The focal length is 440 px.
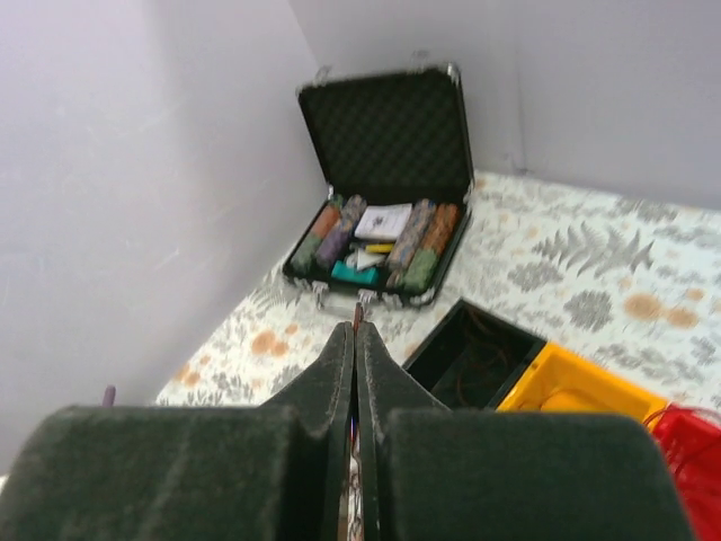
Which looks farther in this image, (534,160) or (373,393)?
(534,160)

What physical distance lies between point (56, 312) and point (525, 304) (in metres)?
0.69

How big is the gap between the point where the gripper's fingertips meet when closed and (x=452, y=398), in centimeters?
44.9

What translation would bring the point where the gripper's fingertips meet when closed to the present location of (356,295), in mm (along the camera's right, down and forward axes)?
(-6, 14, 565)

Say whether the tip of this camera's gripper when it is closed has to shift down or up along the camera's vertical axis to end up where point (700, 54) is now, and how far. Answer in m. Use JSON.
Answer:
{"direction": "up", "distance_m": 0.265}

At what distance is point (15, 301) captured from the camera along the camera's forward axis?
0.62m

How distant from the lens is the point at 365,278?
2.330 feet

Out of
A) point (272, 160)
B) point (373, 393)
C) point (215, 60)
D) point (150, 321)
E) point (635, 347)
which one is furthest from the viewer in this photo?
point (272, 160)

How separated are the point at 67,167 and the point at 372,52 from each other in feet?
1.70

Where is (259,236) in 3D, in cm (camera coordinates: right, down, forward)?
(-20.4, -7.9, 89.3)

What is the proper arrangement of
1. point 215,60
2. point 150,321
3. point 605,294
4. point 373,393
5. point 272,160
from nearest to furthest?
1. point 373,393
2. point 605,294
3. point 215,60
4. point 150,321
5. point 272,160

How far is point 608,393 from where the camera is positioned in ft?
1.46

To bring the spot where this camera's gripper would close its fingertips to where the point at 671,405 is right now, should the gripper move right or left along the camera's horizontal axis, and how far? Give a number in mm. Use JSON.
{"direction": "right", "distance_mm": 282}

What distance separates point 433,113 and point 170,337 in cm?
60.4

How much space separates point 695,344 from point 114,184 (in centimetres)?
80.4

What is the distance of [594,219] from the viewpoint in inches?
25.75

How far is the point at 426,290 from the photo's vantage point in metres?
0.64

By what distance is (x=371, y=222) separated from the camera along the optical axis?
798 millimetres

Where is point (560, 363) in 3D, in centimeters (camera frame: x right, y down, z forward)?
(21.3, 9.4, 46.9)

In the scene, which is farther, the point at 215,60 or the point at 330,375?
the point at 215,60

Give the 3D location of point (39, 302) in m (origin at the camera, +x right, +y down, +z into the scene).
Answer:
(-0.470, 0.040, 0.641)

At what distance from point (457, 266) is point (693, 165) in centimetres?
33.7

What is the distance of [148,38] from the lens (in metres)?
0.64

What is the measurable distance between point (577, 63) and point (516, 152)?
187 mm

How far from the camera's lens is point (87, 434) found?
33 mm

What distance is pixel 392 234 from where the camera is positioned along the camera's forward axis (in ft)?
2.47
